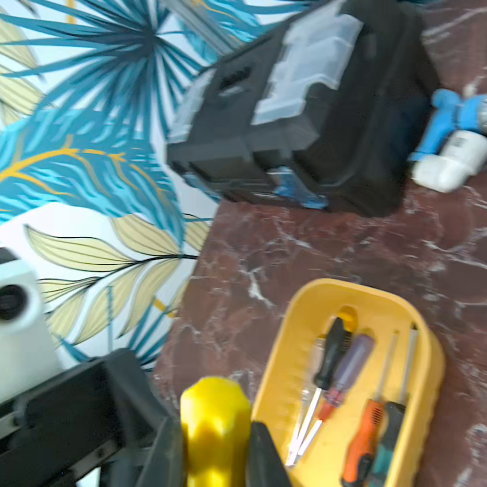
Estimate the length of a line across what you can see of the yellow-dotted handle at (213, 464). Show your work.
Real span ≈ 1.4 cm
Opposite edges: (185, 464), (245, 464)
Span in pixels = 245 − 185 = 60 px
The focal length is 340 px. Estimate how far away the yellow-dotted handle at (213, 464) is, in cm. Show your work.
Distance = focal length × real span / span in pixels = 340 × 1.4 / 60 = 7.9 cm
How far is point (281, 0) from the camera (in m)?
0.63
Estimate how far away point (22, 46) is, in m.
0.60
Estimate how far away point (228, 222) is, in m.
0.71
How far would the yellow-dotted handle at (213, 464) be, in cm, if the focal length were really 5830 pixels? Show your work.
Distance = focal length × real span / span in pixels = 5830 × 1.4 / 60 = 136.0 cm
